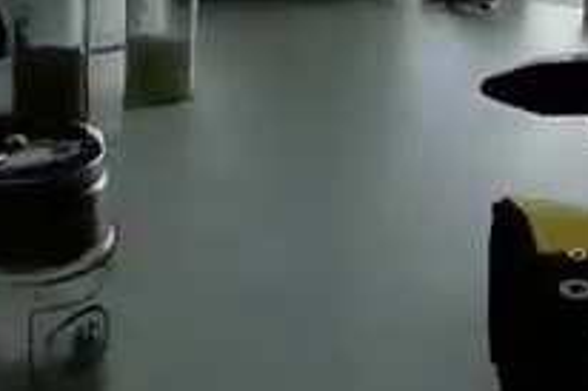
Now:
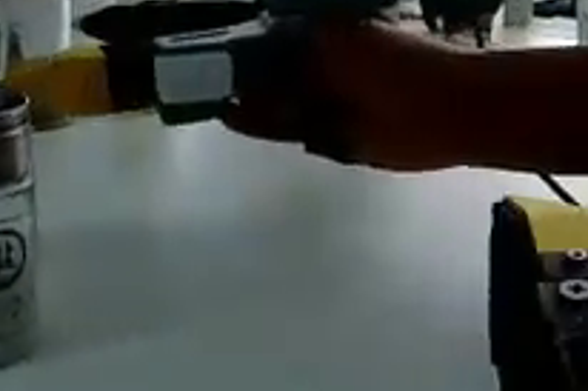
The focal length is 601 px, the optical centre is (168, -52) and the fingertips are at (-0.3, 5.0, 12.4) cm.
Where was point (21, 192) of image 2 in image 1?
[100, 263]
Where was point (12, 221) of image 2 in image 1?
[95, 295]
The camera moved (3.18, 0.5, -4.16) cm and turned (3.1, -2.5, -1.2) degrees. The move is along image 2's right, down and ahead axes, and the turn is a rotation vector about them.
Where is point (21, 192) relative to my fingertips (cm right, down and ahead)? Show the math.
Same point in image 1: (100, 263)
Lens distortion: significant, but it mostly cancels in the depth
With the camera's turn undone = (100, 263) rotated by (-3.1, 2.5, 1.2) degrees = (118, 303)
Disparity in y = 303 - 192 = 111 px
Pixels from centre = 303 - (-52) = 355 px
Depth = (focal length · move down - pixels from centre · move ahead) / disparity = (601 · 0.5 - 355 · (-4.16)) / 111 = (300.5 - (-1476.8)) / 111 = 1777.3 / 111 = 16.0 cm
Right of the camera ≈ -4.3 cm
Down from the camera ≈ 7.1 cm
From the fingertips = (right, down, depth) - fingertips = (-4.3, 7.1, 16.0) - (-0.3, 5.0, 12.4) = (-4.0, 2.1, 3.6) cm
Between the fingers? no
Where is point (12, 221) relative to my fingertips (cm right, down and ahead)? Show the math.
Same point in image 1: (95, 295)
Lens distortion: too large to triangulate
Depth ≈ 15.8 cm
Right of the camera ≈ -4.5 cm
Down from the camera ≈ 7.9 cm
From the fingertips = (right, down, depth) - fingertips = (-4.5, 7.9, 15.8) - (-0.3, 5.0, 12.4) = (-4.2, 2.9, 3.4) cm
Between the fingers? no
